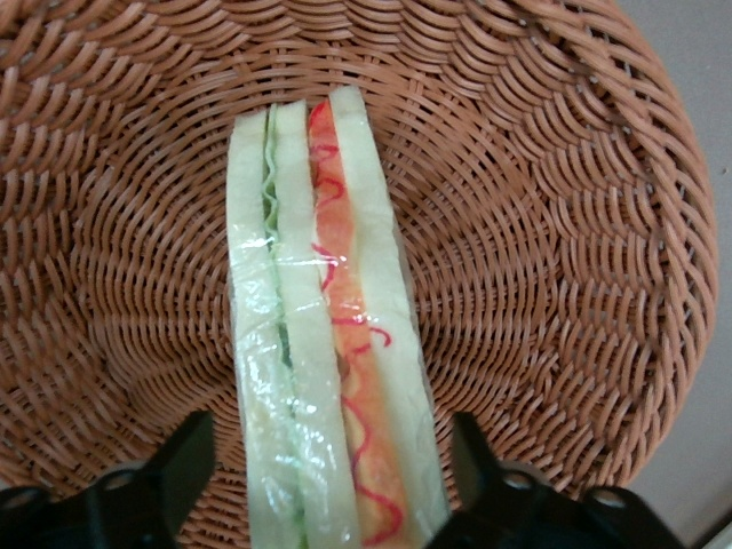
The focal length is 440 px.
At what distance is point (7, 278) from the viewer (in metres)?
0.177

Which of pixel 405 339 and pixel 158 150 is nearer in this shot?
pixel 405 339

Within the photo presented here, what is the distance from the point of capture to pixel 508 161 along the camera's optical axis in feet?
0.590

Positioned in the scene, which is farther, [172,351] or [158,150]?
[172,351]

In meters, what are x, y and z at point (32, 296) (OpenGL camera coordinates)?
(-0.145, -0.007, -0.189)

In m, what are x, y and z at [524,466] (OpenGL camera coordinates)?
(0.069, -0.083, -0.196)

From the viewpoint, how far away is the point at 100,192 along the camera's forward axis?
18.3cm

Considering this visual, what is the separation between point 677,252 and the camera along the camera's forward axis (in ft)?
0.474

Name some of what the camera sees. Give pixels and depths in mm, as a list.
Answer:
- sandwich [326,343]: 117 mm
- round reddish-brown wicker basket [550,230]: 190 mm

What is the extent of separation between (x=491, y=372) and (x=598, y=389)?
0.047m

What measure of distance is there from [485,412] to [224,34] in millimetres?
201

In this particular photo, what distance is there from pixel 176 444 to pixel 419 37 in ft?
0.492

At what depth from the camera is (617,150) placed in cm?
14.4

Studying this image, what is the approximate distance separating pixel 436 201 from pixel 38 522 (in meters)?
0.157

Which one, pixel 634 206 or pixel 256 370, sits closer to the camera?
pixel 256 370

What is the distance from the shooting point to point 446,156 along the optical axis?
17.7 cm

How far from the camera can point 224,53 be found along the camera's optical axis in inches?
6.37

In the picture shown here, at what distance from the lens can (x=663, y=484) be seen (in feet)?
0.847
